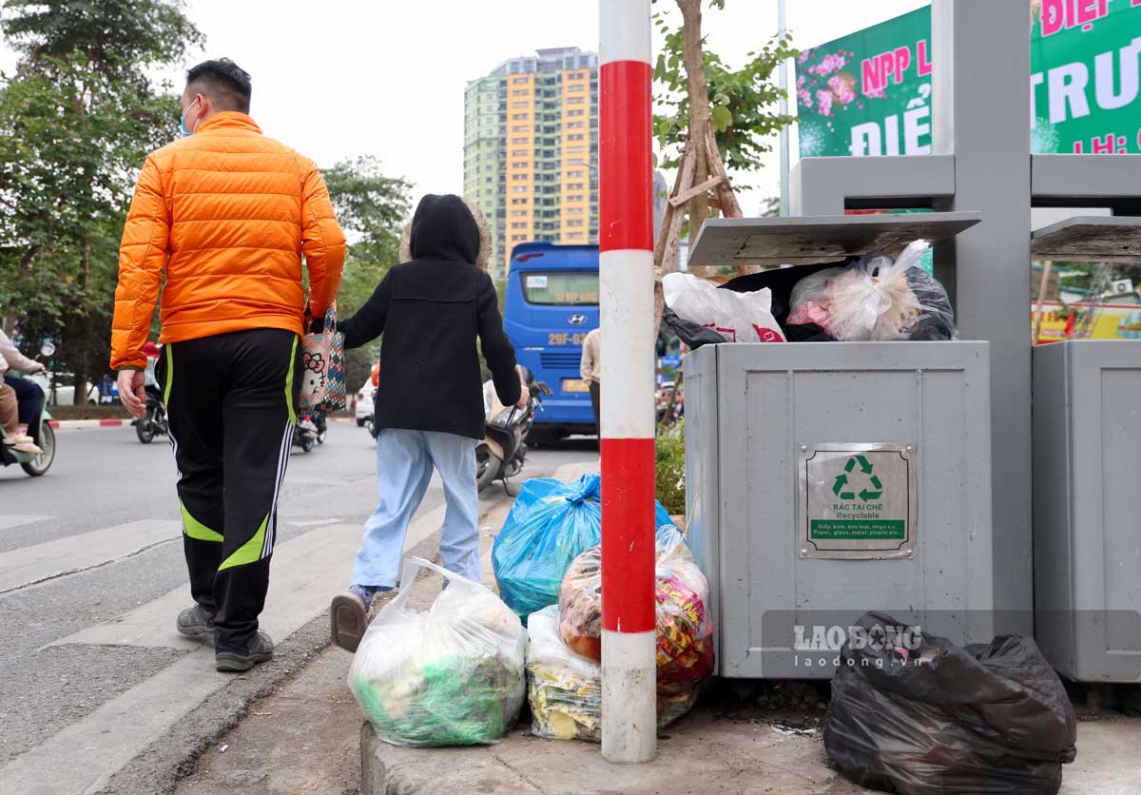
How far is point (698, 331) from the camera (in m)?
2.99
